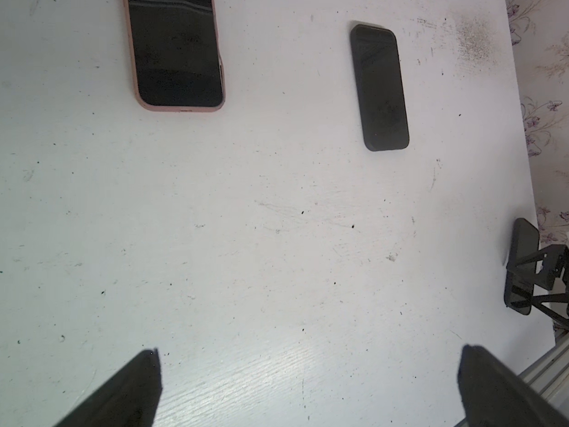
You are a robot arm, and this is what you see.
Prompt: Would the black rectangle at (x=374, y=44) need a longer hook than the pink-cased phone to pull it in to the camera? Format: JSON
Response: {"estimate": "yes"}

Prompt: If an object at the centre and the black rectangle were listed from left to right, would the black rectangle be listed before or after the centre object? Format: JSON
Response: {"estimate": "after"}

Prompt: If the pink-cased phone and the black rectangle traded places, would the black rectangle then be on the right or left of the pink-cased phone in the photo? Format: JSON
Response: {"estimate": "left"}

